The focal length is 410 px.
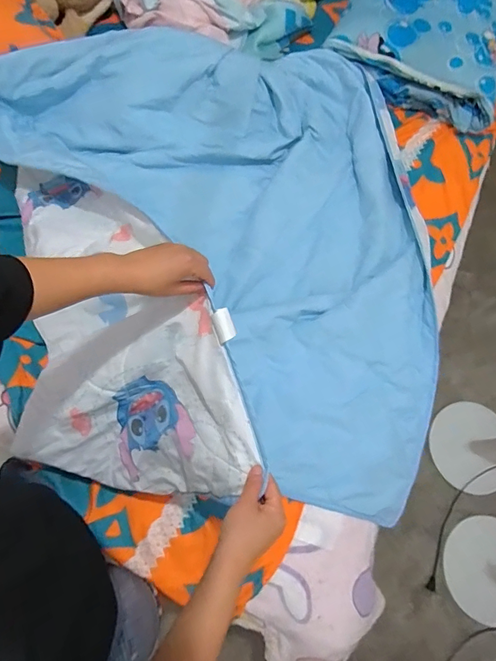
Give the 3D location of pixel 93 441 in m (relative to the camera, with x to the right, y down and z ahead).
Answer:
(-0.256, 0.183, 0.698)

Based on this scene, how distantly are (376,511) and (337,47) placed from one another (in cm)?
110.9

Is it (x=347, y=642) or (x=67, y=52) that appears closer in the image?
(x=347, y=642)

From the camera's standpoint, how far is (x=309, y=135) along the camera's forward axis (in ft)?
3.39

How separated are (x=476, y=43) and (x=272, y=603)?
1.38m

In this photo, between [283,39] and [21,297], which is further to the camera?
[283,39]

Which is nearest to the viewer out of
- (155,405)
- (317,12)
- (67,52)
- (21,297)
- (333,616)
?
(21,297)

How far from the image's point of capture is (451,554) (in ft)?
4.32

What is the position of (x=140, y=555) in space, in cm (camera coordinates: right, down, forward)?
(-19.2, 40.2, 76.2)

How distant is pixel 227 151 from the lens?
3.334ft

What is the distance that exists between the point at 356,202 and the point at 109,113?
2.110 feet

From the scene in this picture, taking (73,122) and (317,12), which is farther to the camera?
(317,12)

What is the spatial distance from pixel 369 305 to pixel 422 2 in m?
0.83

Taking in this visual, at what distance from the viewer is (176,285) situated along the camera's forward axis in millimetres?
528

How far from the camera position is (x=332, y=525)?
30.41 inches

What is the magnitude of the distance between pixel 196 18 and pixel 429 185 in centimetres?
73.9

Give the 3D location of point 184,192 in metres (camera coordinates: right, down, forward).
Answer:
(-0.154, -0.340, 0.992)

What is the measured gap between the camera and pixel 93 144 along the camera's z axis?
3.302 feet

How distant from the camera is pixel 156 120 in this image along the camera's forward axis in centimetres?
99.7

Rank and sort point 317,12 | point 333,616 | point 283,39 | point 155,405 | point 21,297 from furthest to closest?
point 317,12 > point 283,39 > point 333,616 > point 155,405 > point 21,297

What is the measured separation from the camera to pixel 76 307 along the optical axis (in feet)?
2.52

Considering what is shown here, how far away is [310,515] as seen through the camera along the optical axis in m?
0.78

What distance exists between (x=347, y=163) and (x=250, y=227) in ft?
1.03
